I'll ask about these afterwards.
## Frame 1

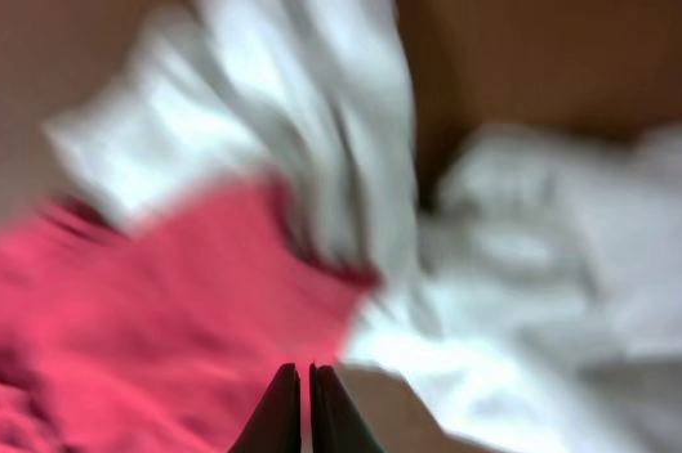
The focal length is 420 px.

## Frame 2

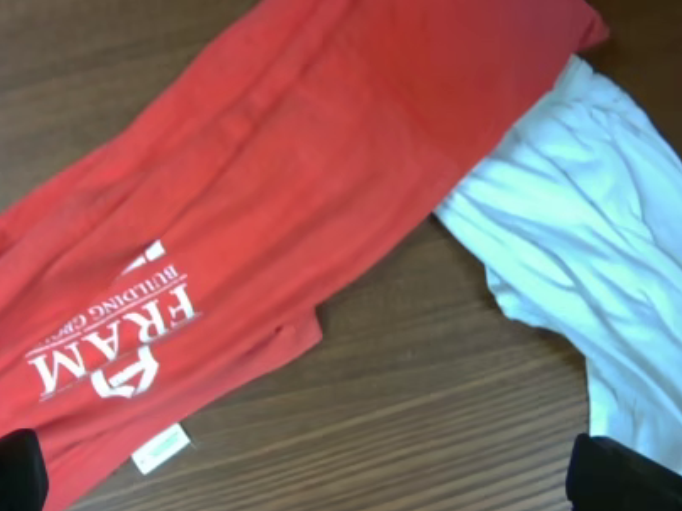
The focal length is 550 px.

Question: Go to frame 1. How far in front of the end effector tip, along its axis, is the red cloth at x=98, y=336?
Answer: About 0.100 m.

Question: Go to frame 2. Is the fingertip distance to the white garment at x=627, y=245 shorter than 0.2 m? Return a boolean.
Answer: False

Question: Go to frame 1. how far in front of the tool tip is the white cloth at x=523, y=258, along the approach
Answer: About 0.069 m.

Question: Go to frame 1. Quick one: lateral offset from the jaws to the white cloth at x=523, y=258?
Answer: Right: 0.080 m.

